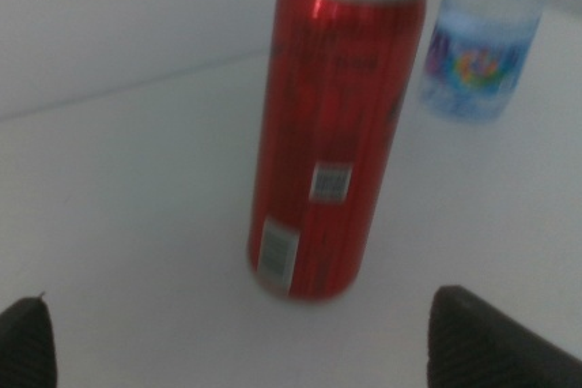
- How far to the side of the end effector does the can at (335, 127) lie (centimeters)? Round it.
- 4 cm to the right, roughly.
- What is the remaining forward travel for the fingers to reach the can at (335, 127) (centimeters)? Round it.
- The can at (335, 127): 13 cm.
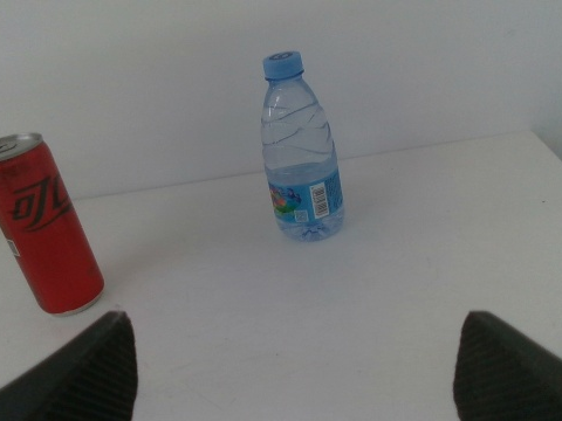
- How far to the side of the end effector does the red can at (35, 222) lie (centimeters)? Round it.
- 19 cm to the left, roughly.
- What is the remaining forward travel for the fingers to reach the red can at (35, 222) (centimeters)? Round it.
- The red can at (35, 222): 28 cm.
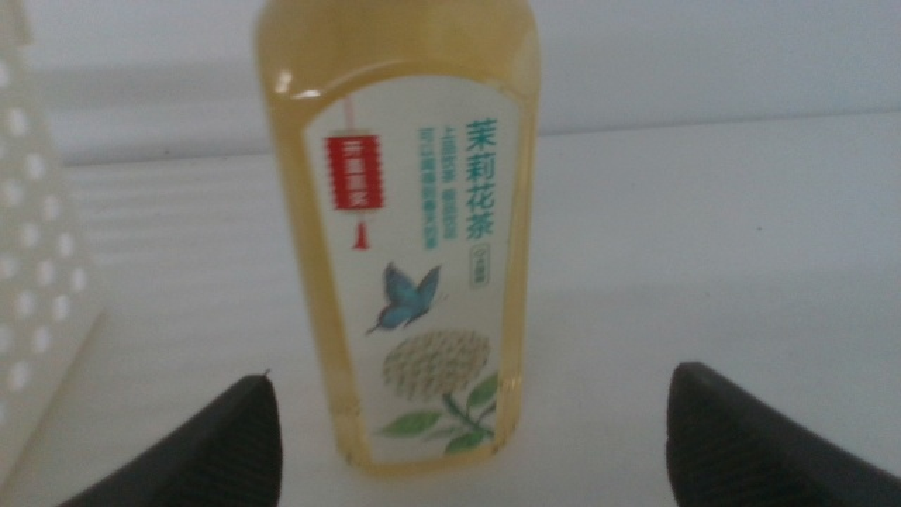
- What is the remaining forward travel for the fingers to reach the tea bottle at (408, 240) (centimeters)? Round it.
- The tea bottle at (408, 240): 4 cm.
